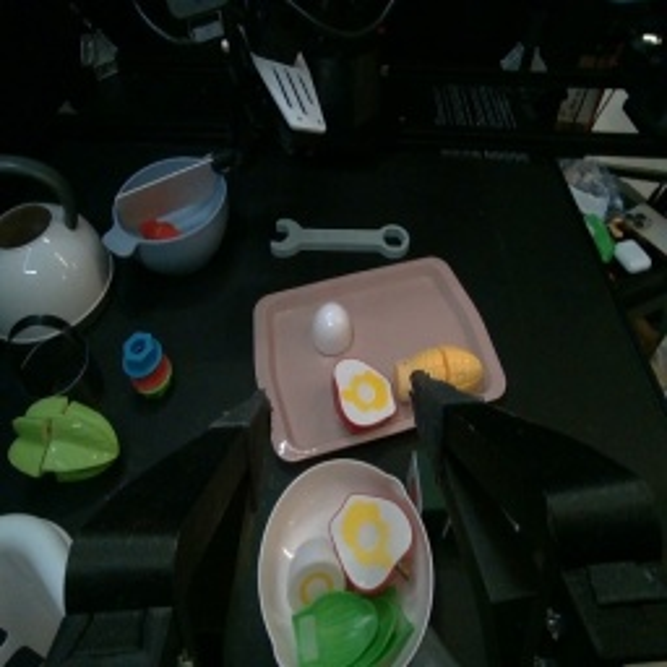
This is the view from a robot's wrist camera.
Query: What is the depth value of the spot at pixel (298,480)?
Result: 0.308 m from the camera.
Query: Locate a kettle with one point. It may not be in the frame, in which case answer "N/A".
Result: (40,248)
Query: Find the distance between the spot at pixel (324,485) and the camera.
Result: Roughly 0.314 m.
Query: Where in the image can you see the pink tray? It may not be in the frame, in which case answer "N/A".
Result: (295,371)
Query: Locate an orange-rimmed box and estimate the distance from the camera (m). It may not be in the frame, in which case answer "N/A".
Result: N/A
